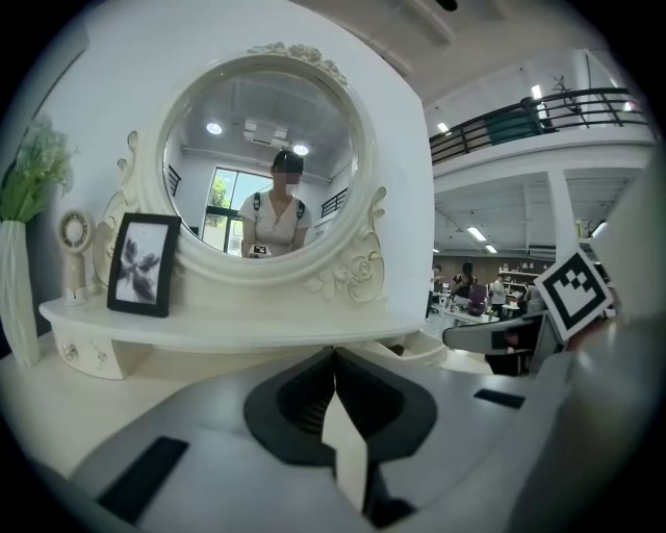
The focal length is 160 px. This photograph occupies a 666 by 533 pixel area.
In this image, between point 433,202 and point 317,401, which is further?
point 433,202

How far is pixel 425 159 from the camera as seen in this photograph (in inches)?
23.17

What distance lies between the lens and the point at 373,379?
0.07 m

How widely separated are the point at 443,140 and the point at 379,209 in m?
3.58

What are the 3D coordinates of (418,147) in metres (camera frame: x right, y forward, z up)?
(0.405, 0.561, 0.557)

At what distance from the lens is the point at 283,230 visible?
308 mm

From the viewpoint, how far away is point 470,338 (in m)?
0.14

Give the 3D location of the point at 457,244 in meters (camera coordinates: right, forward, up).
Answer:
(3.761, 3.909, 0.713)

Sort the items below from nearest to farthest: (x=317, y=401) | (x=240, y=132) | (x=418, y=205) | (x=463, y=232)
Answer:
(x=317, y=401) < (x=240, y=132) < (x=418, y=205) < (x=463, y=232)

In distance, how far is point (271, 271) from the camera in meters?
0.27

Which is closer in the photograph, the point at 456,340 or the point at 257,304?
the point at 456,340

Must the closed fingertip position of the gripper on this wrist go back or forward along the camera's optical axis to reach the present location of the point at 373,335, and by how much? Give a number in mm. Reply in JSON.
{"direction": "forward", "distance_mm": 133}

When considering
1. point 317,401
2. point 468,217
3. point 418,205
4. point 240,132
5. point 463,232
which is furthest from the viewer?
point 463,232

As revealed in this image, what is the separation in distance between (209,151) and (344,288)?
423 mm

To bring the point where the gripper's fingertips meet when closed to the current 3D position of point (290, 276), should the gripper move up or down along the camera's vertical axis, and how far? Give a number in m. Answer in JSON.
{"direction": "up", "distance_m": 0.037}

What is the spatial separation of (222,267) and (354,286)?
27.7 cm

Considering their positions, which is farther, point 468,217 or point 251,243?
point 468,217

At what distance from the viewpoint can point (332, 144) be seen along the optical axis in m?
0.35

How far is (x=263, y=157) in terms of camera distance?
0.936 ft

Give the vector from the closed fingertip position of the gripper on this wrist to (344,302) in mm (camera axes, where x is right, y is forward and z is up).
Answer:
(25, 256, -28)

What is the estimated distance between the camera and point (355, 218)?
34.6 centimetres

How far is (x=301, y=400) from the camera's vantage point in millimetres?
68

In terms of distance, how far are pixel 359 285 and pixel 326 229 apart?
15.4cm

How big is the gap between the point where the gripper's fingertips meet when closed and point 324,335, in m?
0.12

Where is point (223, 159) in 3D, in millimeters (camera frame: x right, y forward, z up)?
(-219, 245, 221)

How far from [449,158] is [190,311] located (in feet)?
11.92

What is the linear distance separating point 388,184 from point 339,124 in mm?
237
